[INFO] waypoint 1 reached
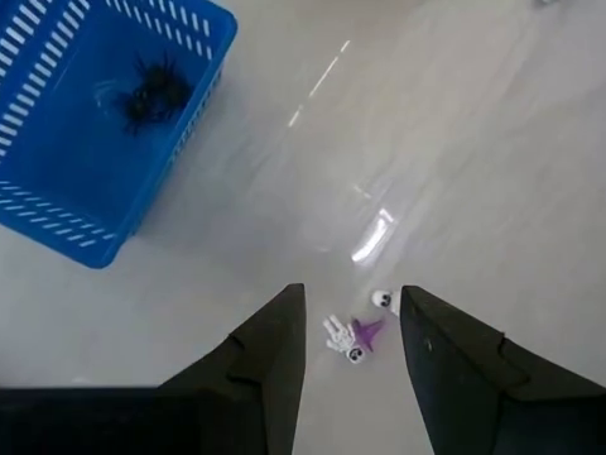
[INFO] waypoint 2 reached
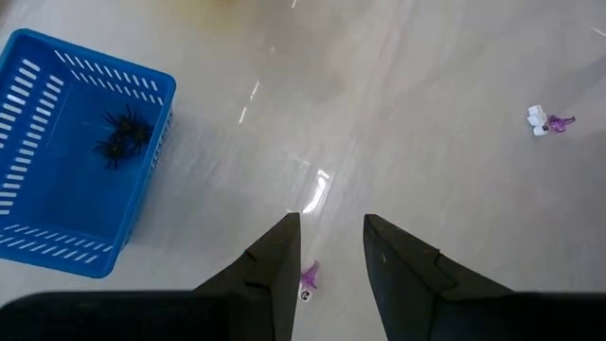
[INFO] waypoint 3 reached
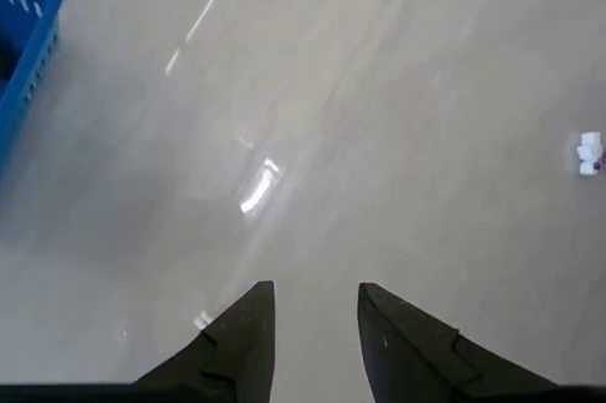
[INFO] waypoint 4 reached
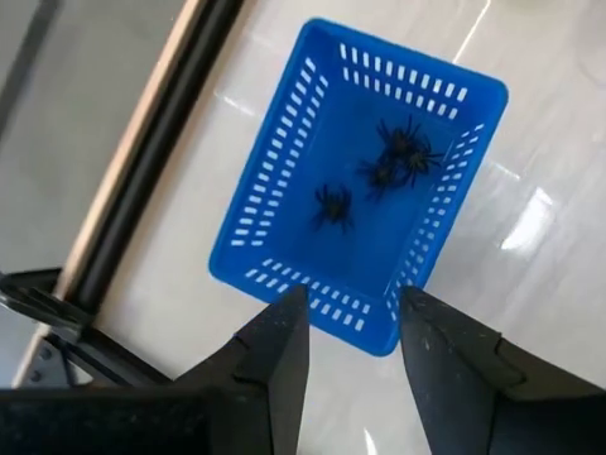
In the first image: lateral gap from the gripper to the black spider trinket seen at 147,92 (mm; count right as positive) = -120
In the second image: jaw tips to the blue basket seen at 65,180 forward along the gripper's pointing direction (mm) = 141
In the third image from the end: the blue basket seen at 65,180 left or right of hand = left
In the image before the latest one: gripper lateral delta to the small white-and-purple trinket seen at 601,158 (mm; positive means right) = 264
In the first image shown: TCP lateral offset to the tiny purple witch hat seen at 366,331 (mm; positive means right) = 22
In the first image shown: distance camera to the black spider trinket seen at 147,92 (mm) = 261
